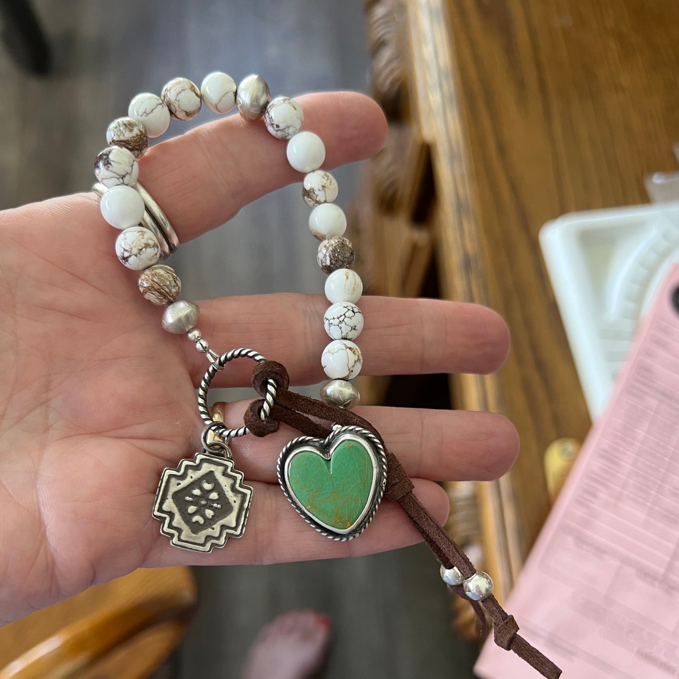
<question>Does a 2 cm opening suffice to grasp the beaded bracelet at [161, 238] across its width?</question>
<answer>No</answer>
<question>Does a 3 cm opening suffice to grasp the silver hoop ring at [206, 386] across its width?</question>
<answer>Yes</answer>
